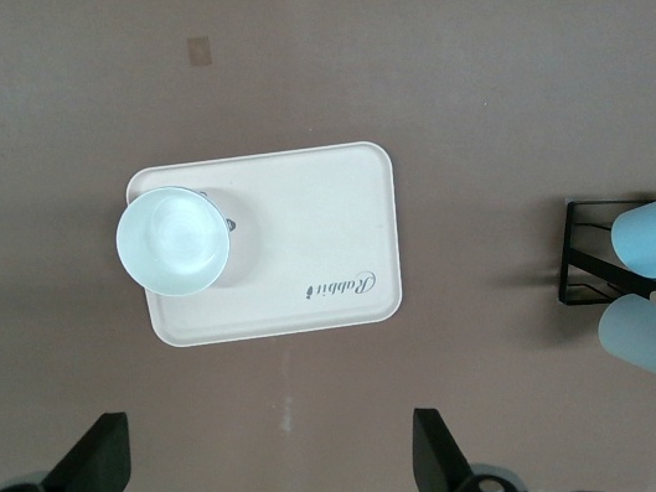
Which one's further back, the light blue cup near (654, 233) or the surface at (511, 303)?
The surface at (511, 303).
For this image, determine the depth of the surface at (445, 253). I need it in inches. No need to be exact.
About 24 in.
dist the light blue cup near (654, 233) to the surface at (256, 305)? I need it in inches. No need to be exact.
About 17 in.
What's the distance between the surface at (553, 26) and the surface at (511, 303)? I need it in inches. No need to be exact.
About 13 in.
